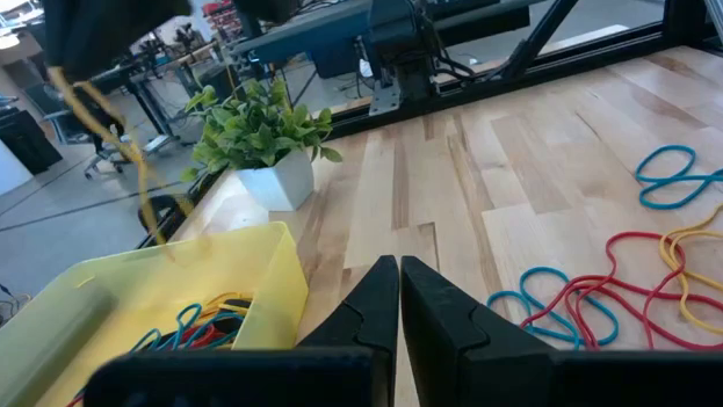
* **pixel (76,56) camera depth:** 176mm
* **additional distance pixel (477,244) beyond pixel (672,289):** 89mm
* **viewer distance to pixel (238,336):** 221mm
* **pixel (304,175) camera depth:** 460mm
